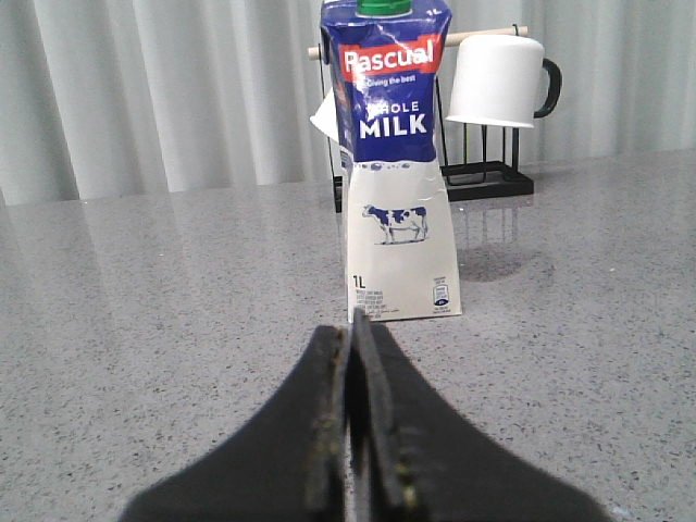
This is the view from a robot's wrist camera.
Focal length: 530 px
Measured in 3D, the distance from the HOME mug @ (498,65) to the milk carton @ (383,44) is 28.8 centimeters.
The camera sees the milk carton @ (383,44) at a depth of 29.2 centimeters.
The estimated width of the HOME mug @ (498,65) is 8.7 centimeters.
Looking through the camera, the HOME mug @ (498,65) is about 53.9 centimeters away.
